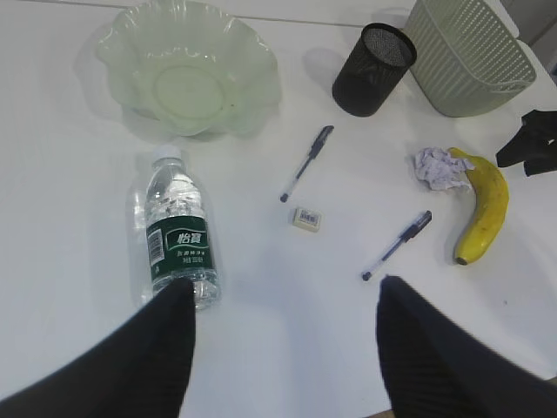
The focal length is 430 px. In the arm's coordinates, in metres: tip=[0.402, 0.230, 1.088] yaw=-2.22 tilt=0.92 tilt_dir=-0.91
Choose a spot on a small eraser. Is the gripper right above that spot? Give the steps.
Small eraser: pixel (306, 219)
Going straight down, the gripper lands at: (164, 394)
Error right in the picture: about 0.137 m
Error up in the picture: about 0.192 m
Picture right, in the arm's axes = (cos(yaw), sin(yaw)) = (cos(-2.22), sin(-2.22)) = (-0.605, -0.797)
Picture up, in the arm's axes = (-sin(yaw), cos(yaw)) = (0.797, -0.605)
Move = error right * picture right + error up * picture up = 0.137 * (-0.605, -0.797) + 0.192 * (0.797, -0.605) = (0.070, -0.225) m
Goal = tip + move = (0.402, 0.230) + (0.070, -0.225) = (0.472, 0.005) m
Length of the move = sqrt(0.070^2 + (-0.225)^2) = 0.236 m
Lined up (within 0.02 m)? 0.236 >= 0.02, so no
